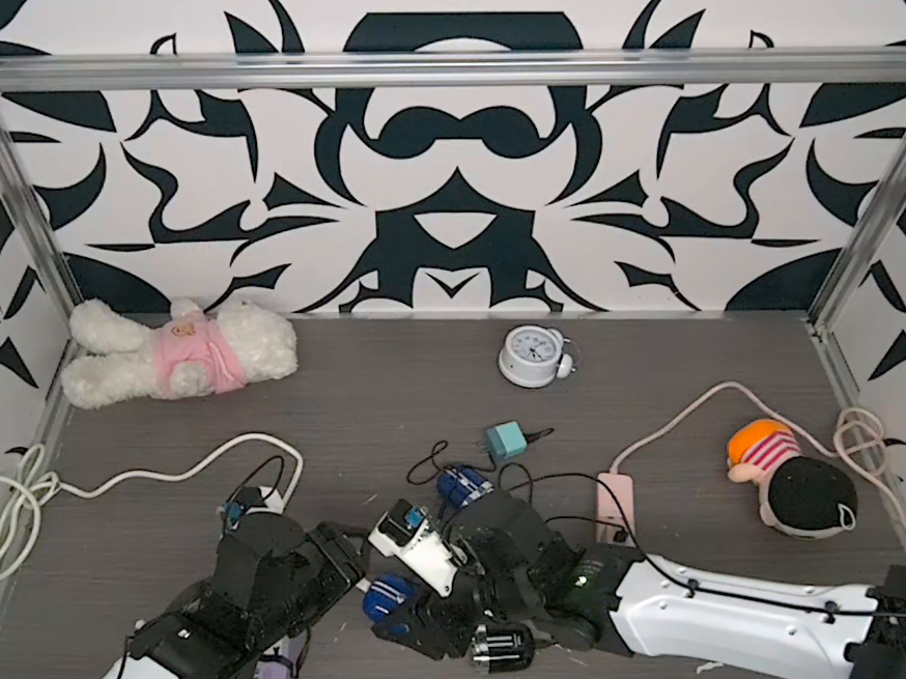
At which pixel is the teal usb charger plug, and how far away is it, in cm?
(508, 439), 105.1 cm
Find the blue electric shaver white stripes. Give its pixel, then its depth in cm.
(383, 596), 79.2 cm
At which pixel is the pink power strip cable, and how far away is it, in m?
(859, 435), 1.133 m
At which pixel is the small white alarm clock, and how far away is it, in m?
(530, 355), 1.126 m
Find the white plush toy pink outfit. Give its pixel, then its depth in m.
(116, 360), 1.033 m
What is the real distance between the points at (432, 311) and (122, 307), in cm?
46.4
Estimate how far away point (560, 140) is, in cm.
103.7
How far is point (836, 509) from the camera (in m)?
0.92
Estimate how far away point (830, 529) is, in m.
0.92
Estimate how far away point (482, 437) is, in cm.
105.9
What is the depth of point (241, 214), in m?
1.12
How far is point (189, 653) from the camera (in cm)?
60.3
